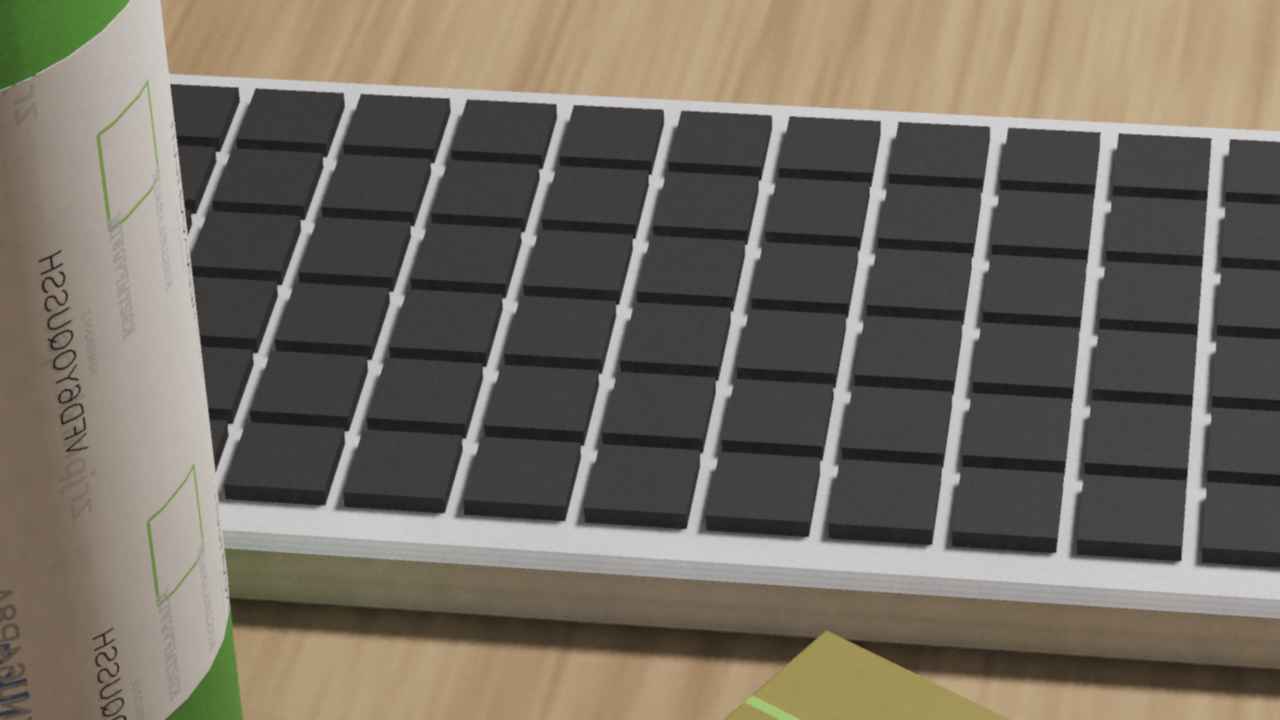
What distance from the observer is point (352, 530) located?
68.2 cm

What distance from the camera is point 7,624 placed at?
1.908 feet

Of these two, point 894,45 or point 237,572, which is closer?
point 237,572

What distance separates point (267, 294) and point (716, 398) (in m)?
0.079

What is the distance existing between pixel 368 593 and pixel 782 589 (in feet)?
0.214

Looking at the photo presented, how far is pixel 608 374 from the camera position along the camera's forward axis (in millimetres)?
712

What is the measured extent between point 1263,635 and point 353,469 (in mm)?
143

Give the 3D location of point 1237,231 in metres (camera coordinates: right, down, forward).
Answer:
(0.100, -0.021, 0.733)

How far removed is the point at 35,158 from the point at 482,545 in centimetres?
15.2

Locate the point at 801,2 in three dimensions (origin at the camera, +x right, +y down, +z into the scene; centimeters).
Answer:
(3.0, -6.7, 82.6)

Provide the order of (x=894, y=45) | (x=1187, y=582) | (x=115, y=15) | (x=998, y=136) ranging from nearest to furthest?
(x=115, y=15)
(x=1187, y=582)
(x=998, y=136)
(x=894, y=45)

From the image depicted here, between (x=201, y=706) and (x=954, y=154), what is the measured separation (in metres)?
0.197

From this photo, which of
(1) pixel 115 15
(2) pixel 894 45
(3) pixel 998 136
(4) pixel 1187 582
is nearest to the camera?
(1) pixel 115 15

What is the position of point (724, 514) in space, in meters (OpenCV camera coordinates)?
(0.013, 0.024, 0.678)

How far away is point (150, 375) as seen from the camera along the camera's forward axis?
58.0 centimetres

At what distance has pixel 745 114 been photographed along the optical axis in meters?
0.766

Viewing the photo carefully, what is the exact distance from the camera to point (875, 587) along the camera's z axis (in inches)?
26.37

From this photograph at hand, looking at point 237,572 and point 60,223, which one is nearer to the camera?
point 60,223

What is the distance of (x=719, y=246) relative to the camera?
735mm

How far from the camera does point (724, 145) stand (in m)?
0.759

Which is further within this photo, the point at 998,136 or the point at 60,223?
the point at 998,136

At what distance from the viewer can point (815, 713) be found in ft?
2.046

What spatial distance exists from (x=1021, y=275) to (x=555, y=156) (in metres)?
0.089
